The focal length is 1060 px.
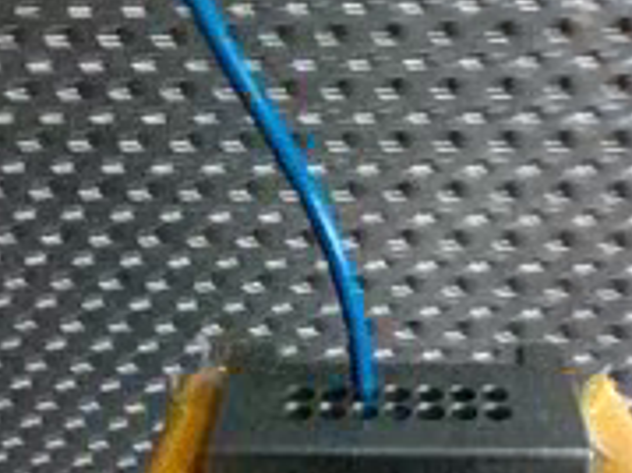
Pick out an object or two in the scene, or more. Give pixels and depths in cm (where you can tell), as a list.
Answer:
- blue cable [248, 90]
- connector [400, 435]: 11.3 cm

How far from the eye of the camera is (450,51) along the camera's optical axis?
1.222 feet

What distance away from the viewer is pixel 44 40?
1.306 ft

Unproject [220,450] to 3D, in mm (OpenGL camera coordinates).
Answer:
(-10, -23, -113)

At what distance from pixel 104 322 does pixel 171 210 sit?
0.061 m

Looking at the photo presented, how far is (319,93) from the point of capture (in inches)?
15.26

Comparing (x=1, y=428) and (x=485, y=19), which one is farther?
(x=1, y=428)

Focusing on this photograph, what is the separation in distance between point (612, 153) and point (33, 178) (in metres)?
0.221

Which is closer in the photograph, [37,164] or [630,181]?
[630,181]

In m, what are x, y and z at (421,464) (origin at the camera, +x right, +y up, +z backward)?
(0.011, -0.024, -0.111)

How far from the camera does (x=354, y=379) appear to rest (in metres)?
0.121

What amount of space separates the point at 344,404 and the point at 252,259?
30.4cm

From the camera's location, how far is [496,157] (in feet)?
1.267

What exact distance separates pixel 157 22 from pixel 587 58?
6.04 inches

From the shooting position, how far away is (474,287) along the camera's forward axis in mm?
410

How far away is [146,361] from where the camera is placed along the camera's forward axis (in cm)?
45.1

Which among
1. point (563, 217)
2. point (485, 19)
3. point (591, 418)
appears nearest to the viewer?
point (591, 418)

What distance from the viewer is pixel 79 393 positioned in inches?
18.29
